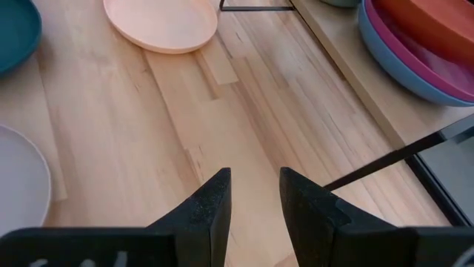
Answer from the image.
[request] How far must the end effector move forward until its tips are level with the blue plate located at x=401, y=67? Give it in millimetres. Answer in a sentence.
[reply] I'd say 169 mm.
[request] How far must the end effector move forward until its tips are level with the magenta plate located at x=437, y=63? Give it in millimetres. Answer in a sentence.
[reply] I'd say 184 mm.
[request] left or right of the jaws: the blue plate located at x=401, y=67
Tell me briefly.
[reply] Right, judging by the image.
[request] For alignment with the magenta plate located at x=437, y=63, is a left correction of the hand required? True or false?
[reply] False
